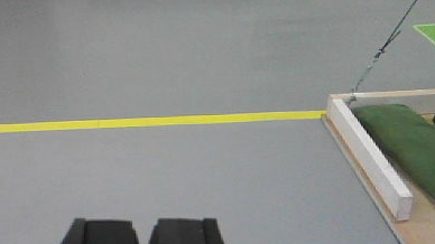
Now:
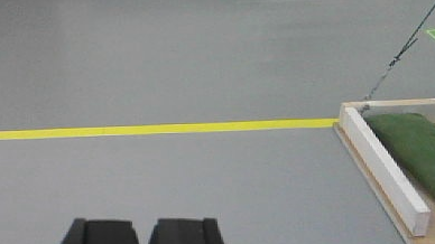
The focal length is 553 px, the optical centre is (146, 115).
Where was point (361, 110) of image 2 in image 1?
[348, 101]
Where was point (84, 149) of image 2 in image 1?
[80, 141]
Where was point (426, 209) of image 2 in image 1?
[409, 195]
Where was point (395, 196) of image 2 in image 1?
[379, 182]
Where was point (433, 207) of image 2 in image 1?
[415, 193]
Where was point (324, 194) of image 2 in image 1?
[312, 181]
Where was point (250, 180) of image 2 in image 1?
[241, 169]
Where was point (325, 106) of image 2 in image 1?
[314, 98]
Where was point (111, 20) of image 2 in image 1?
[105, 17]
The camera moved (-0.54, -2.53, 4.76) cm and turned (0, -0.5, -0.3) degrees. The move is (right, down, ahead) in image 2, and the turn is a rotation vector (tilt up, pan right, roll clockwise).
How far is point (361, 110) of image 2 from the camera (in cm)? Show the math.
In image 1: (348, 101)
Lens distortion: small
Without the rotation = (348, 101) rotated by (0, 0.5, 0.3) degrees = (354, 102)
Parallax in y = 102 - 110 = -8 px, too small to triangulate
Depth by eye: about 174.4 cm
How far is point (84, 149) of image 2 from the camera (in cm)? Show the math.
In image 1: (80, 141)
Lens distortion: small
Without the rotation = (80, 141) rotated by (0, 0.5, 0.3) degrees = (85, 141)
Parallax in y = 141 - 149 = -8 px, too small to triangulate
Depth by eye: about 174.5 cm
